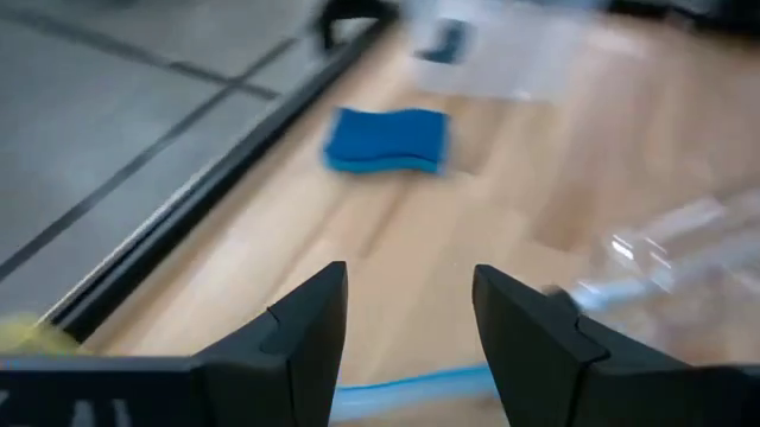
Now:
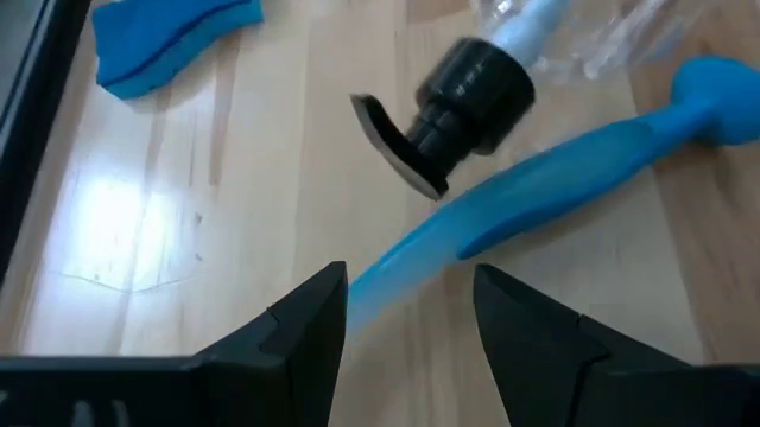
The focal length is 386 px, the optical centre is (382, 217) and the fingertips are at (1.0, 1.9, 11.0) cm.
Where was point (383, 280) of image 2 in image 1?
[431, 386]
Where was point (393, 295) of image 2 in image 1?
[437, 397]
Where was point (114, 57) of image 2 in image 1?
[340, 143]
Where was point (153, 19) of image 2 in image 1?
[374, 136]
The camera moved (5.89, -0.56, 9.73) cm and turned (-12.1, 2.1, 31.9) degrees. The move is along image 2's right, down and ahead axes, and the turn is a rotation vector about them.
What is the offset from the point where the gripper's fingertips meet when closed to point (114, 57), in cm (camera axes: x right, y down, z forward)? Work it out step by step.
In image 1: (340, 143)
Lens distortion: small
Without the rotation = (340, 143) rotated by (12.1, -2.1, -31.9) degrees = (265, 98)
Disparity in x = 265 - 114 = 151 px
Pixels from centre = 265 - 382 = -117 px
Depth = (focal length × move right - pixels from centre × move ahead) / disparity = (386 × 5.89 - (-117) × 9.73) / 151 = (2273.54 - (-1138.41)) / 151 = 3411.95 / 151 = 22.6 cm
Right of the camera ≈ -15.9 cm
Down from the camera ≈ -9.5 cm
From the fingertips = (right, down, depth) - fingertips = (-15.9, -9.5, 22.6) - (1.0, 1.9, 11.0) = (-16.9, -11.4, 11.6) cm
Would the fingertips close on that exact spot? no
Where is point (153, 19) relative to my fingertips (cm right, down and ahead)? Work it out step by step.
In image 1: (374, 136)
Lens distortion: small
Without the rotation = (374, 136) rotated by (12.1, -2.1, -31.9) degrees = (292, 72)
Disparity in x = 292 - 153 = 139 px
Pixels from centre = 292 - 382 = -90 px
Depth = (focal length × move right - pixels from centre × move ahead) / disparity = (386 × 5.89 - (-90) × 9.73) / 139 = (2273.54 - (-875.7)) / 139 = 3149.24 / 139 = 22.7 cm
Right of the camera ≈ -13.6 cm
Down from the camera ≈ -11.8 cm
From the fingertips = (right, down, depth) - fingertips = (-13.6, -11.8, 22.7) - (1.0, 1.9, 11.0) = (-14.6, -13.7, 11.7) cm
Would the fingertips close on that exact spot? no
